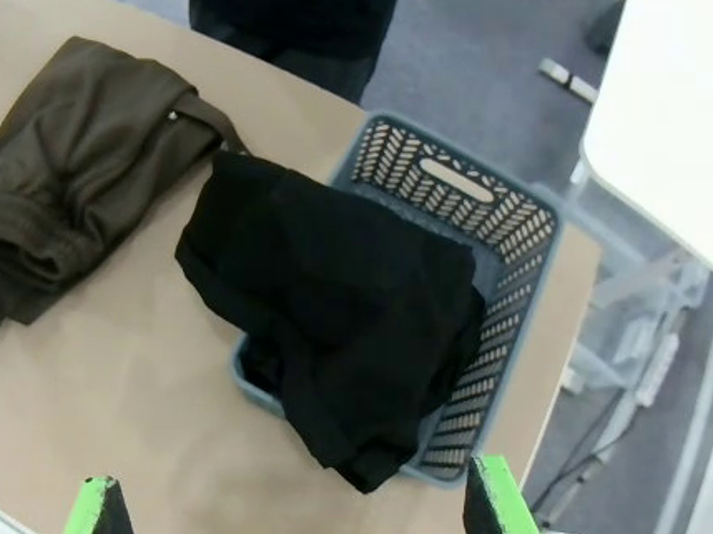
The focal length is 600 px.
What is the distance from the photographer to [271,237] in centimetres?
44.2

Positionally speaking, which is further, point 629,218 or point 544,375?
point 629,218

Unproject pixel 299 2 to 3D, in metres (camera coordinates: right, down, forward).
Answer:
(-0.073, -0.362, 0.771)

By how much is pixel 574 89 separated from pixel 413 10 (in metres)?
0.630

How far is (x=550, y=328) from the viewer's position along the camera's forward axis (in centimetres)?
67.9

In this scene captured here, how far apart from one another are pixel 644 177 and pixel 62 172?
0.757m

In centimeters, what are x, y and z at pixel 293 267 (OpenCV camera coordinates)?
(-4.6, 0.0, 44.1)

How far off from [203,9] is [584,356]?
127.4cm

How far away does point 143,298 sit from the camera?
59.5cm

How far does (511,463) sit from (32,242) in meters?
0.535

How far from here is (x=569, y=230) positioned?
73.8 centimetres

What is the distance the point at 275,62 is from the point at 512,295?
53.6cm

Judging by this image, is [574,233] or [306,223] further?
[574,233]

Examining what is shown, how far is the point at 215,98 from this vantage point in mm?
694

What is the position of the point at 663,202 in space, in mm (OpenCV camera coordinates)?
(449, -102, 804)

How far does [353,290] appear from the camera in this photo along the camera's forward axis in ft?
1.431

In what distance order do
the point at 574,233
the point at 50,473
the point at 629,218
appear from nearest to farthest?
the point at 50,473
the point at 574,233
the point at 629,218

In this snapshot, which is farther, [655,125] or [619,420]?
[619,420]

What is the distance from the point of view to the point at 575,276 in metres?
0.712

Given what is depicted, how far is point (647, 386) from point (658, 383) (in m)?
0.047

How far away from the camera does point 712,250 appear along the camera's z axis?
2.621 ft

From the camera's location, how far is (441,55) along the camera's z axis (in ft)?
6.432

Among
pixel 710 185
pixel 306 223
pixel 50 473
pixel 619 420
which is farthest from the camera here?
pixel 619 420
